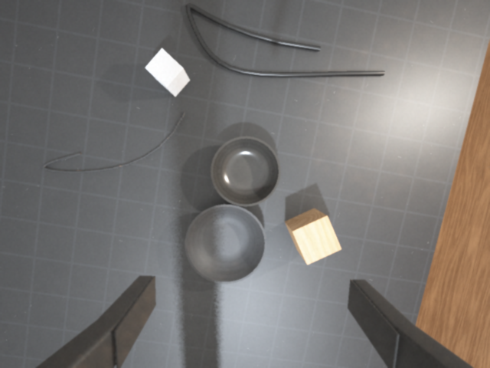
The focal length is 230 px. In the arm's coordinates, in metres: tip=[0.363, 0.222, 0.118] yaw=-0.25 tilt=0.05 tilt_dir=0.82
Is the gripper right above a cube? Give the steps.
Cube: pixel (312, 235)
Where the gripper would land: (241, 204)
Gap right in the picture ≈ 0.094 m
Gap up in the picture ≈ -0.036 m
Picture right, in the arm's axes = (cos(yaw), sin(yaw)) = (cos(-0.25), sin(-0.25)) = (0.969, -0.247)
Picture up, in the arm's axes = (-sin(yaw), cos(yaw)) = (0.247, 0.969)
Move = gap right × picture right + gap up × picture up = 0.094 × (0.969, -0.247) + (-0.036) × (0.247, 0.969) = (0.082, -0.058) m
New position = tip + move = (0.363, 0.222) + (0.082, -0.058) = (0.445, 0.164) m
Distance to move = √(0.082² + (-0.058)²) = 0.100 m
Lined up (within 0.02 m)? 0.100 ≥ 0.02, so no
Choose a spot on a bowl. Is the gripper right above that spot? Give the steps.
Bowl: pixel (246, 171)
Where the gripper would land: (241, 204)
Gap right in the picture ≈ 0.005 m
Gap up in the picture ≈ 0.045 m
Picture right, in the arm's axes = (cos(yaw), sin(yaw)) = (cos(-0.25), sin(-0.25)) = (0.969, -0.247)
Picture up, in the arm's axes = (-sin(yaw), cos(yaw)) = (0.247, 0.969)
Move = gap right × picture right + gap up × picture up = 0.005 × (0.969, -0.247) + 0.045 × (0.247, 0.969) = (0.016, 0.042) m
New position = tip + move = (0.363, 0.222) + (0.016, 0.042) = (0.379, 0.264) m
Distance to move = √(0.016² + 0.042²) = 0.045 m
Lined up (within 0.02 m)? 0.045 ≥ 0.02, so no
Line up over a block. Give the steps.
Block: pixel (168, 72)
Where the gripper would land: (241, 204)
Gap right in the picture ≈ -0.097 m
Gap up in the picture ≈ 0.165 m
Picture right, in the arm's axes = (cos(yaw), sin(yaw)) = (cos(-0.25), sin(-0.25)) = (0.969, -0.247)
Picture up, in the arm's axes = (-sin(yaw), cos(yaw)) = (0.247, 0.969)
Move = gap right × picture right + gap up × picture up = -0.097 × (0.969, -0.247) + 0.165 × (0.247, 0.969) = (-0.053, 0.184) m
New position = tip + move = (0.363, 0.222) + (-0.053, 0.184) = (0.310, 0.406) m
Distance to move = √((-0.053)² + 0.184²) = 0.191 m
Lined up before the move (within 0.02 m)? 0.191 ≥ 0.02, so no
